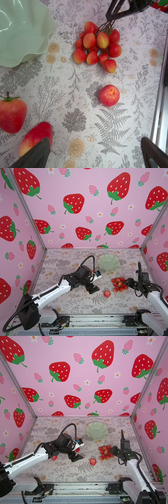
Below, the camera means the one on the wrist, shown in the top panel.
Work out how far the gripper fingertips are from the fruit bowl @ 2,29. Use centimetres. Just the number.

40.0

